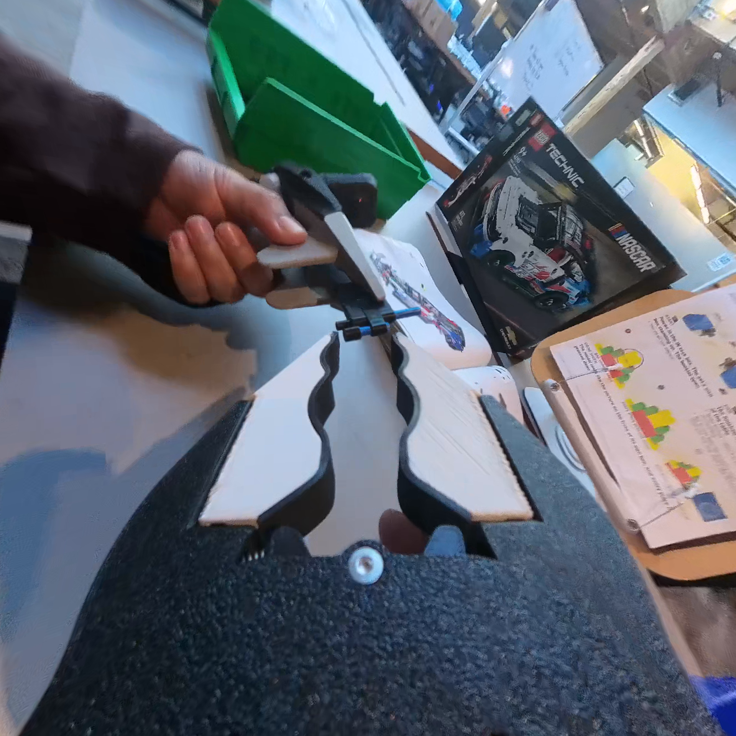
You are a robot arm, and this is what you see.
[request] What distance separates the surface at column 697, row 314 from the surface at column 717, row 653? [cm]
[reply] approx. 305.9 centimetres
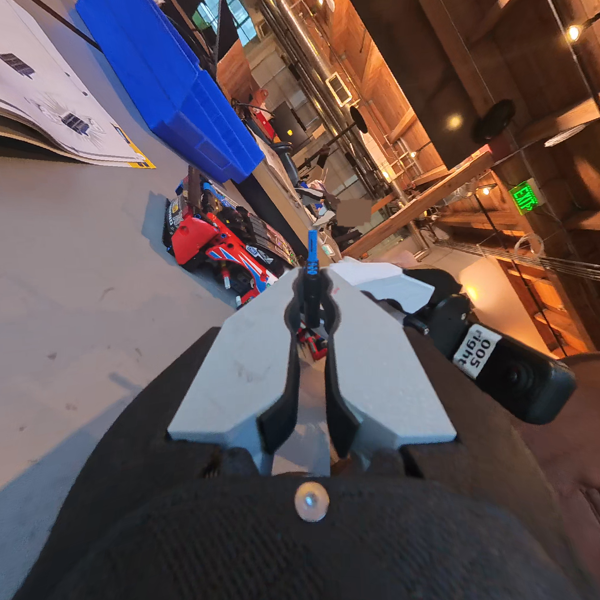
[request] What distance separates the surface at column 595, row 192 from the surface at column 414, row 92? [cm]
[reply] approx. 239.1 centimetres
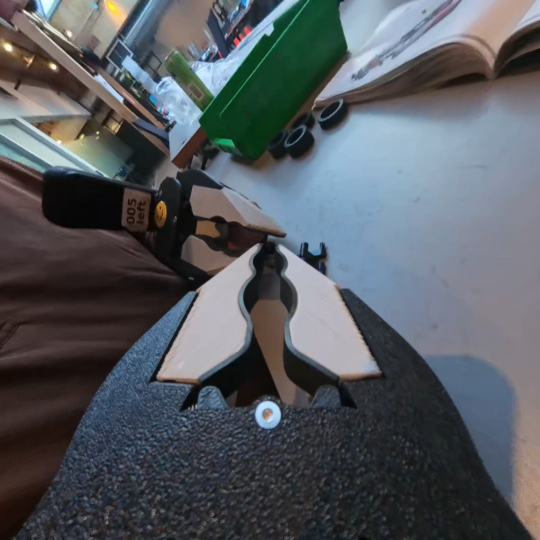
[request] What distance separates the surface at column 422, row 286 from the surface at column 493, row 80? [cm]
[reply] approx. 20.1 centimetres
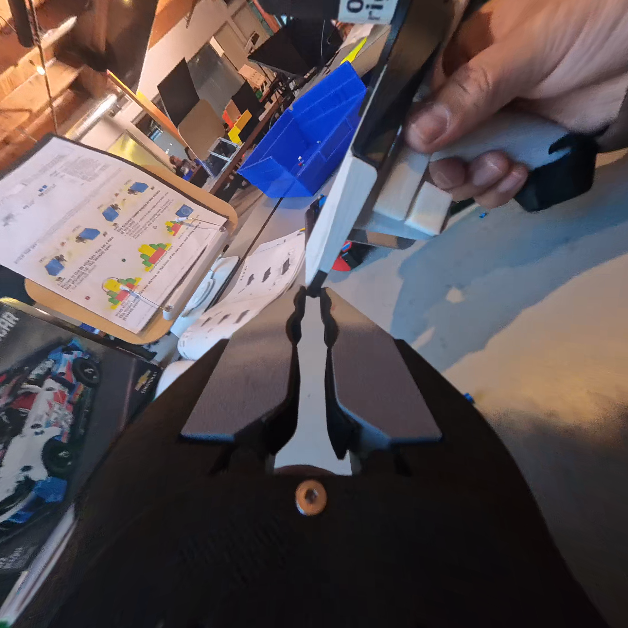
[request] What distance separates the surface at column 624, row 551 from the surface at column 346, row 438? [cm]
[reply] approx. 11.9 centimetres
